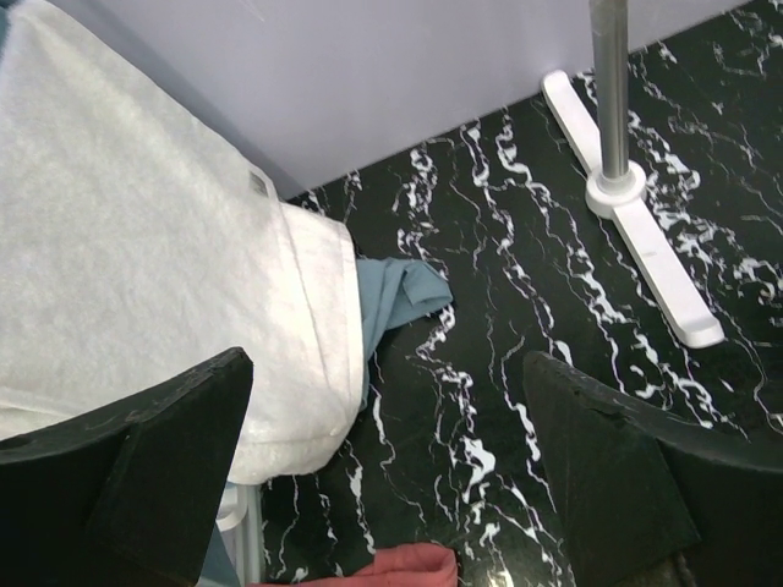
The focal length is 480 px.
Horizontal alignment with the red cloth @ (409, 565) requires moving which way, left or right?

right

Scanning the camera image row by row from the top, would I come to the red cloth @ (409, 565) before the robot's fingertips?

no

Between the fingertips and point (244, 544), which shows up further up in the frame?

the fingertips

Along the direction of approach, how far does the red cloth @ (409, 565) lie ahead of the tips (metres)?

0.006

